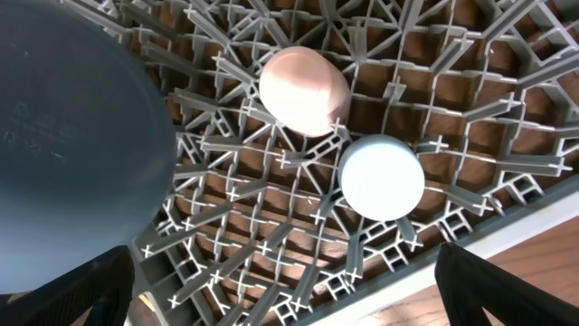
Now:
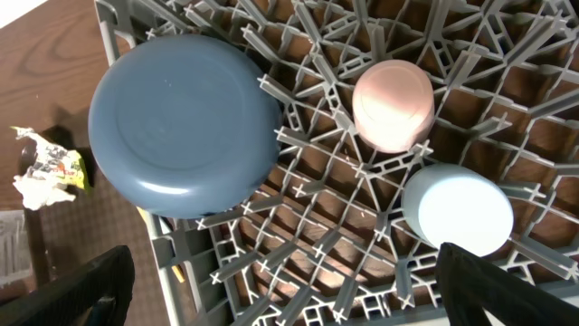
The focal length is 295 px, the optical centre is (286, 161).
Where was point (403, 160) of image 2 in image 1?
[333, 141]
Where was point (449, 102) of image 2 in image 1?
[362, 77]
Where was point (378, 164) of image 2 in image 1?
[311, 150]
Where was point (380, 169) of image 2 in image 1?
[314, 155]
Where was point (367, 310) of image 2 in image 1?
[333, 291]
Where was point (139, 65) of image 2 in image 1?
hidden
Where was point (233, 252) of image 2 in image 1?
[196, 269]
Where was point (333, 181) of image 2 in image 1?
[275, 176]
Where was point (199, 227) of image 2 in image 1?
[147, 255]
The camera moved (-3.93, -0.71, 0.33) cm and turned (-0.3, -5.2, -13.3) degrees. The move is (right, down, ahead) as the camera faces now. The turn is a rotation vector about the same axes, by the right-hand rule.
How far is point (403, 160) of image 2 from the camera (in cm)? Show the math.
Same point in image 1: (333, 141)
Lens distortion: small
With the camera's turn undone = (333, 141) rotated by (0.3, 5.2, 13.3) degrees = (364, 154)
Disparity in x = 364 - 403 = -39 px
Pixels from centre = 364 - 286 = 78 px
Depth = (focal length * move right - pixels from centre * move ahead) / disparity = (295 * (-3.93) - 78 * 0.33) / (-39) = (-1159.35 - 25.74) / (-39) = -1185.09 / (-39) = 30.4 cm
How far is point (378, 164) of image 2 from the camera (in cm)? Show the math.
Same point in image 1: (311, 150)
Lens distortion: small
With the camera's turn undone = (311, 150) rotated by (0.3, 5.2, 13.3) degrees = (340, 158)
Disparity in x = 340 - 378 = -38 px
Pixels from centre = 340 - 286 = 54 px
Depth = (focal length * move right - pixels from centre * move ahead) / disparity = (295 * (-3.93) - 54 * 0.33) / (-38) = (-1159.35 - 17.82) / (-38) = -1177.17 / (-38) = 31.0 cm
